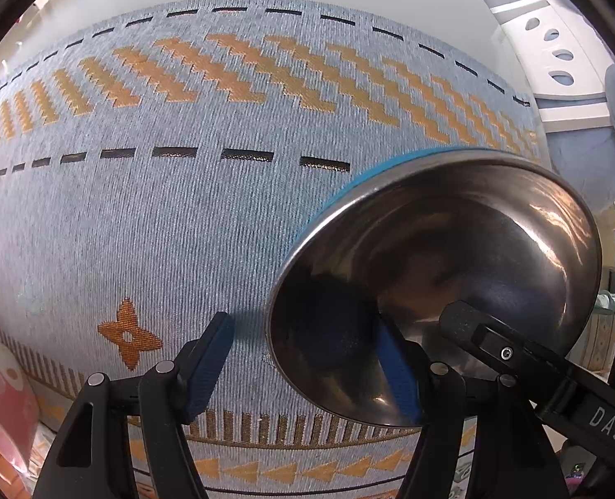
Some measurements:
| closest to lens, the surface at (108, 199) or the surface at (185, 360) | the surface at (185, 360) |
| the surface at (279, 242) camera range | 0.11 m |
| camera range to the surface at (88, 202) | 0.09 m |
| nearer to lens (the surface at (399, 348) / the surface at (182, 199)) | the surface at (399, 348) |
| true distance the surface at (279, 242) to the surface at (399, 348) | 0.07 m |
